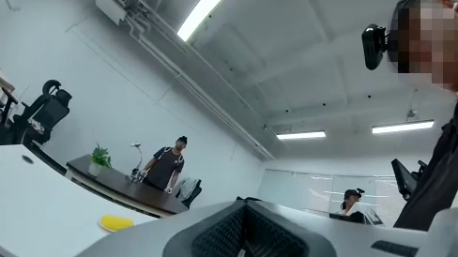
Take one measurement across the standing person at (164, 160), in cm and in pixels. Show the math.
Actual span ~ 55.4 cm
Edges: (153, 154), (182, 169)
Apparent span = sqrt((182 - 153)**2 + (169 - 154)**2) = 33 px
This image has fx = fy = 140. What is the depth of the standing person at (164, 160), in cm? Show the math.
Distance = focal length * actual span / apparent span = 140 * 55.4 / 33 = 235.0 cm
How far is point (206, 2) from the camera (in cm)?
141.1
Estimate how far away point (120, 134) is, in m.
2.294
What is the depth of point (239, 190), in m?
4.310
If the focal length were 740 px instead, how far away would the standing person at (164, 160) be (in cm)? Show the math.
Distance = focal length * actual span / apparent span = 740 * 55.4 / 33 = 1242.3 cm
